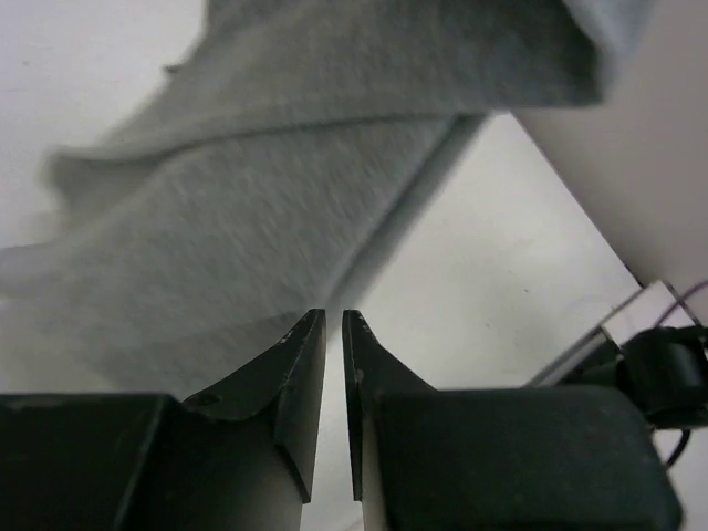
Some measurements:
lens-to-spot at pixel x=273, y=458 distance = 2.6 inches
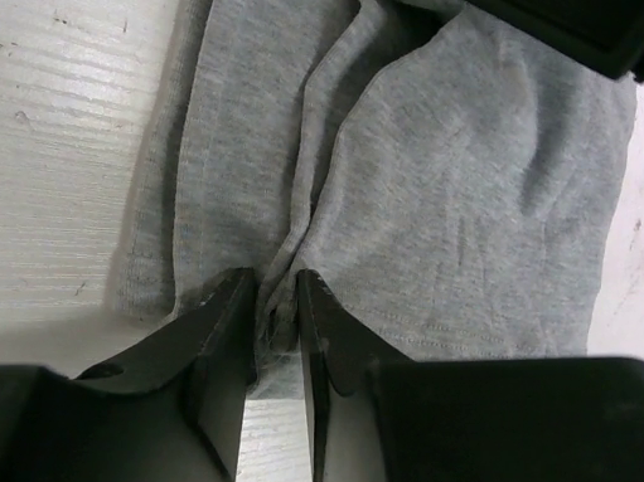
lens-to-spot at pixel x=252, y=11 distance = 5.5 inches
